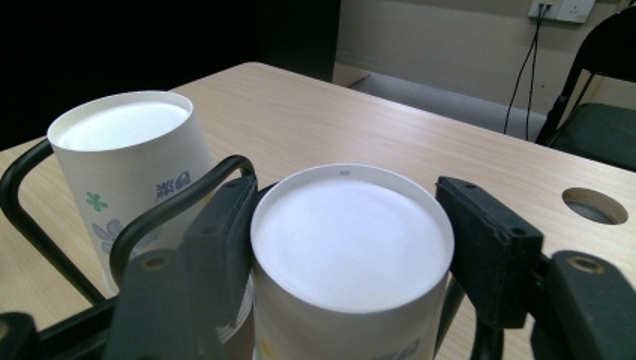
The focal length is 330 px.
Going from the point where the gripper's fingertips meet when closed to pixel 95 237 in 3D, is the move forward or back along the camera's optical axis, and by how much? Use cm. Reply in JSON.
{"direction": "forward", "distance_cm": 2.2}

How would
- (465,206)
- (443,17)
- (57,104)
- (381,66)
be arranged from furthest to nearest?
(381,66), (443,17), (57,104), (465,206)

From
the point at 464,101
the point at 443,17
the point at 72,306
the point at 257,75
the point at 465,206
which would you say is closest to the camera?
the point at 465,206

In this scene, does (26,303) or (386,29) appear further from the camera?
(386,29)

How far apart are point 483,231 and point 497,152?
0.335 m

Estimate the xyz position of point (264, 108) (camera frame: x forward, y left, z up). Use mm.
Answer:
(455, 73, 99)

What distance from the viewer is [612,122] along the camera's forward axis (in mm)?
868

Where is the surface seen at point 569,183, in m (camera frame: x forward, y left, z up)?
(0.322, -0.251, -0.004)

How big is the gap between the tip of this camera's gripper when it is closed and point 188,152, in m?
0.065

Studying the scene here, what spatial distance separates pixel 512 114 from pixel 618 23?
76.6 centimetres

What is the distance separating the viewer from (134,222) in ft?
0.348

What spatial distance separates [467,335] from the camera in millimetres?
205

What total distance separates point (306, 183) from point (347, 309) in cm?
4.4

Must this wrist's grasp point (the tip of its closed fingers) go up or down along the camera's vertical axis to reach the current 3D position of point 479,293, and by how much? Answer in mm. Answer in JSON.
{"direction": "down", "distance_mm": 21}

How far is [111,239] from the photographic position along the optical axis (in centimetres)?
13.0

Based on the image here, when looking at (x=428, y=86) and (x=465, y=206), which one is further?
(x=428, y=86)

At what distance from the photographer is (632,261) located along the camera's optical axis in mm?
248

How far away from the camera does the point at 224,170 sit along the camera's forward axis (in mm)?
129

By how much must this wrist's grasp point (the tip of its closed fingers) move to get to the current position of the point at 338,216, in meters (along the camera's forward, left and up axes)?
(-0.023, 0.003, -0.004)

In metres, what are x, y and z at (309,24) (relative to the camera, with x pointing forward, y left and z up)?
(1.201, 0.028, 0.572)

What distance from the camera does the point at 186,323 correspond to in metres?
0.050

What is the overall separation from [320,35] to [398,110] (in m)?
0.943

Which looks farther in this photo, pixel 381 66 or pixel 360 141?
pixel 381 66

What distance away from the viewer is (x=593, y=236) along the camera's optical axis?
26.8 cm

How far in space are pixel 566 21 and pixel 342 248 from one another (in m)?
1.418

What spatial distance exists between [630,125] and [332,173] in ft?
3.662

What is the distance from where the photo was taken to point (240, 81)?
1.752ft
